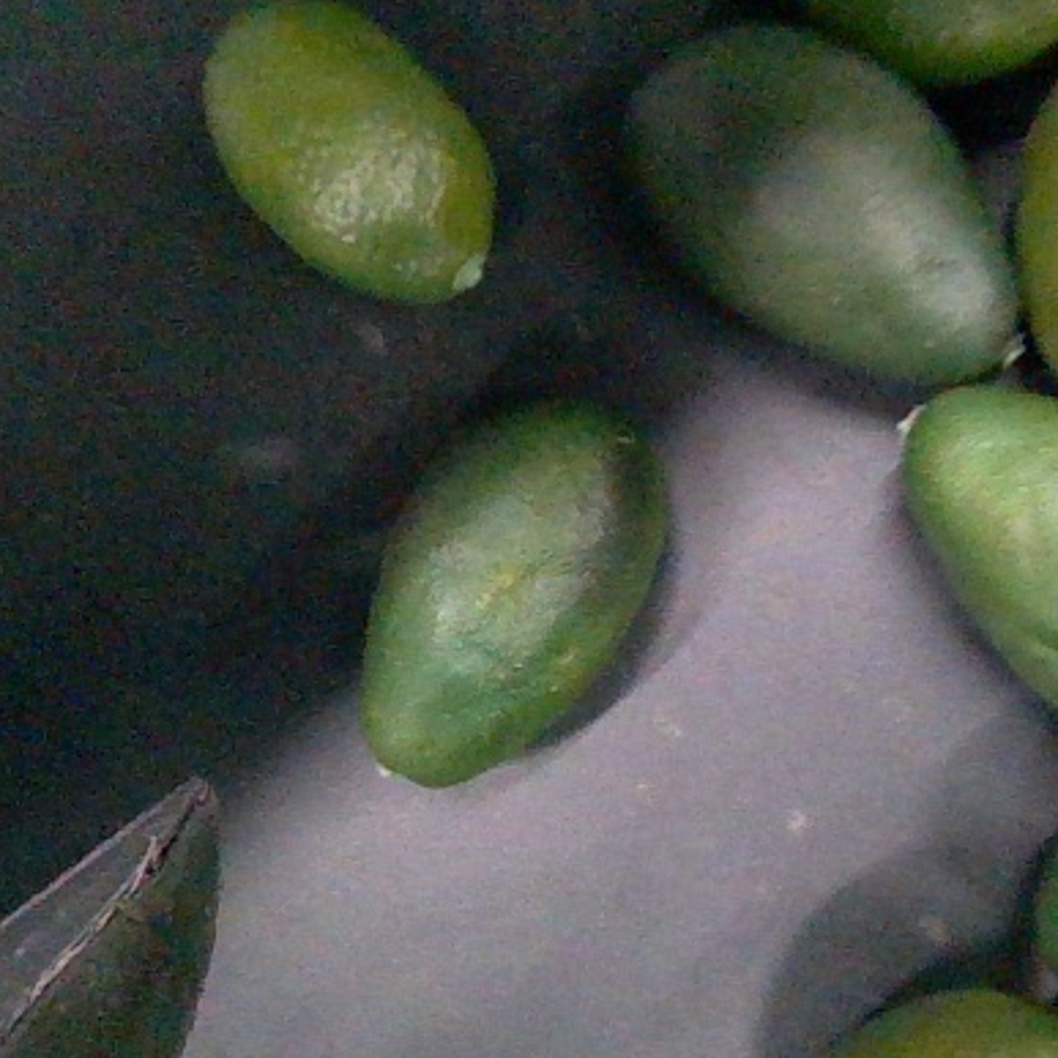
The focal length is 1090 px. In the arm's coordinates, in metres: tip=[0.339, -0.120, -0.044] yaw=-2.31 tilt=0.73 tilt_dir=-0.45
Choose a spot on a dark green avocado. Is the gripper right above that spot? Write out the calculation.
Dark green avocado: pixel (512, 586)
Going straight down, the gripper lands at: (782, 794)
Error right in the picture: about -0.050 m
Error up in the picture: about 0.042 m
Picture right, in the arm's axes = (cos(yaw), sin(yaw)) = (cos(-2.31), sin(-2.31)) = (-0.674, -0.739)
Picture up, in the arm's axes = (-sin(yaw), cos(yaw)) = (0.739, -0.674)
Move = error right * picture right + error up * picture up = -0.050 * (-0.674, -0.739) + 0.042 * (0.739, -0.674) = (0.065, 0.009) m
Goal = tip + move = (0.339, -0.120) + (0.065, 0.009) = (0.404, -0.111) m
Distance to move = sqrt(0.065^2 + 0.009^2) = 0.066 m
Lined up (within 0.02 m)? 0.066 >= 0.02, so no
